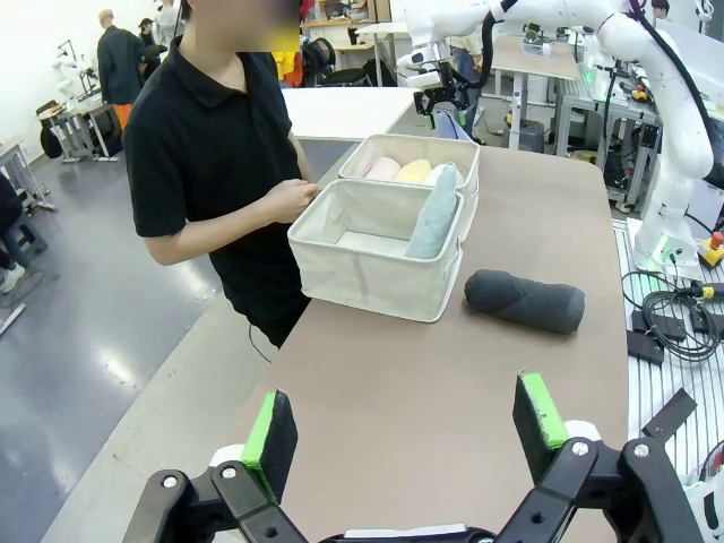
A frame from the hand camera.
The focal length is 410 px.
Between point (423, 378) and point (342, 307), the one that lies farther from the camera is point (342, 307).
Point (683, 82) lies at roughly 24.5 in from the camera.
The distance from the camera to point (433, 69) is 33.0 in.
